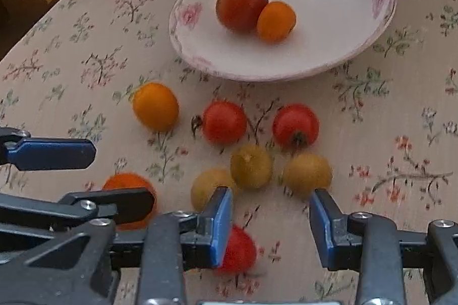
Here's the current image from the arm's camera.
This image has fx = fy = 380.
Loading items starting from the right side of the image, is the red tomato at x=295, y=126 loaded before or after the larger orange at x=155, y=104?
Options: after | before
before
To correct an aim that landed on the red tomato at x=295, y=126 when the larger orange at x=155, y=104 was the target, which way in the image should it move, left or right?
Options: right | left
left
